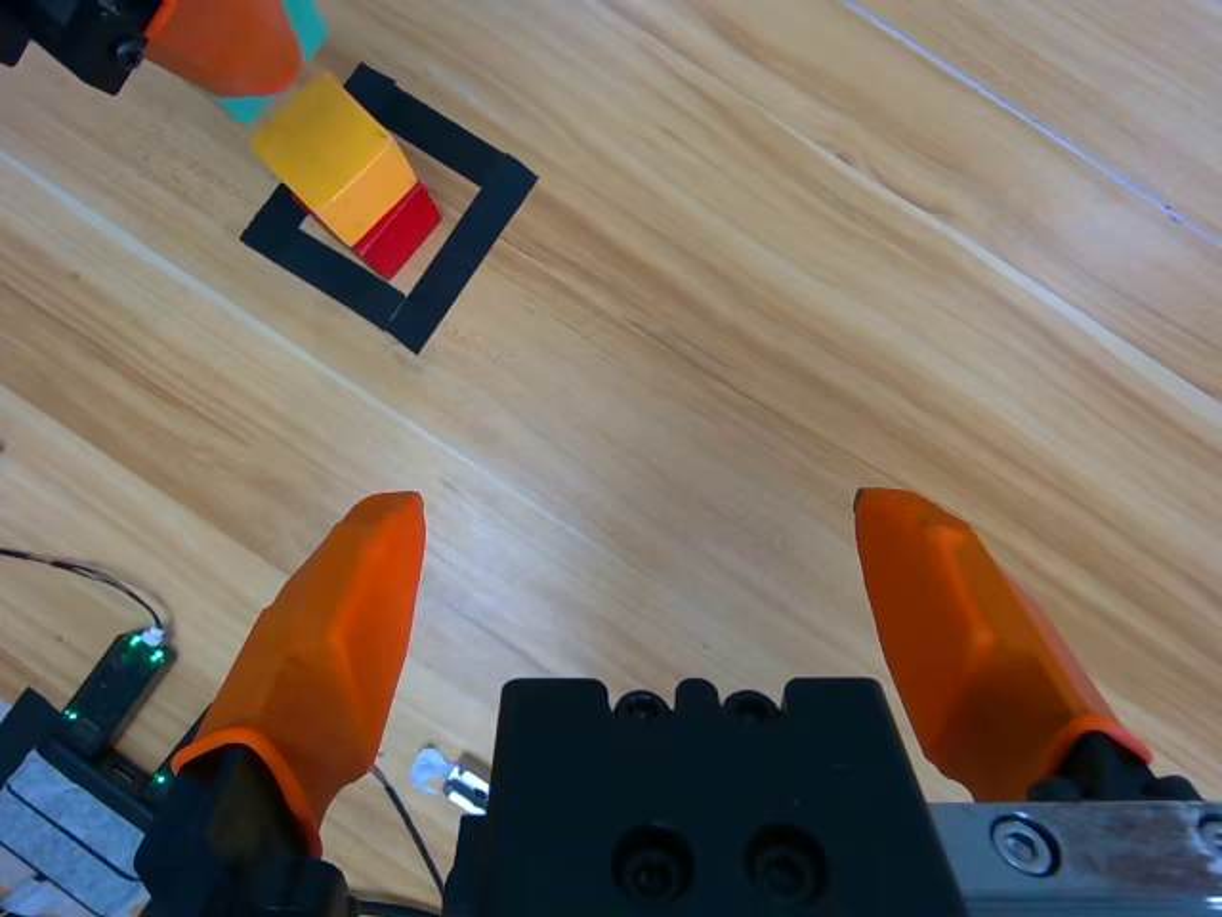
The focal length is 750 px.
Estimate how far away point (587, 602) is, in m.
0.349
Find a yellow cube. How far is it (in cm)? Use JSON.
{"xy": [325, 144], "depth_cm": 27.1}
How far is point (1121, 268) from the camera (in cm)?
35.6
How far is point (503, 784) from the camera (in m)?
0.074
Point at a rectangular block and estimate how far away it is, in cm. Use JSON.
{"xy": [409, 224], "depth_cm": 33.0}
